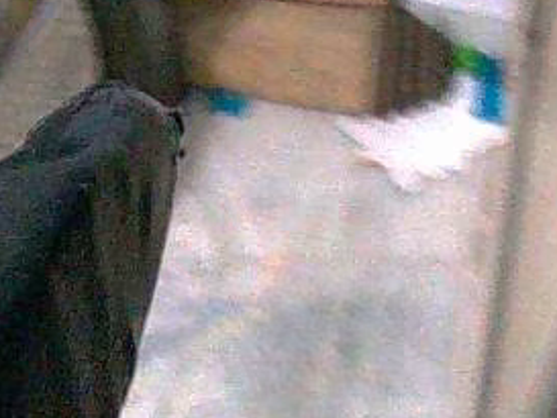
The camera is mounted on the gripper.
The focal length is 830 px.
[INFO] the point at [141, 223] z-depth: 9.0 centimetres
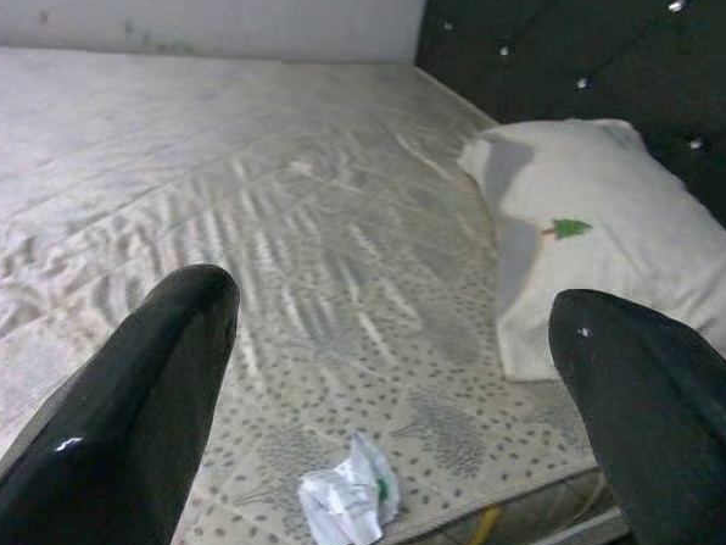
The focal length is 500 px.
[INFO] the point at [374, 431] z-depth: 49.0 centimetres
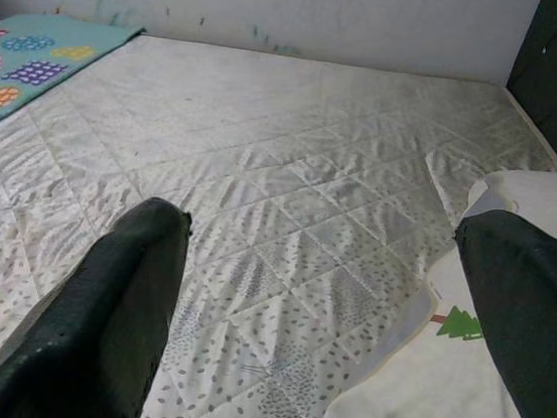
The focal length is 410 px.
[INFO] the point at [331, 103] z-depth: 107.9 centimetres
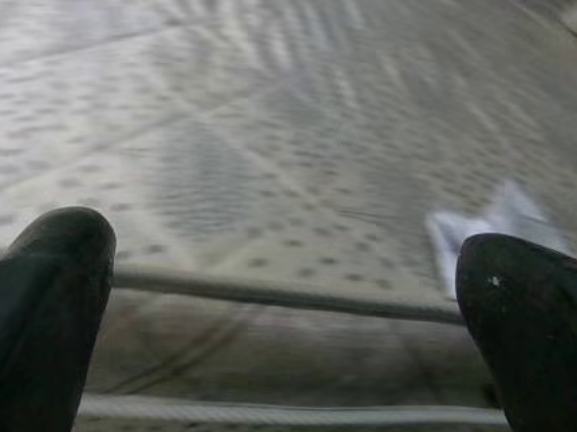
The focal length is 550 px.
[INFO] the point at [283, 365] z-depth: 27.7 centimetres
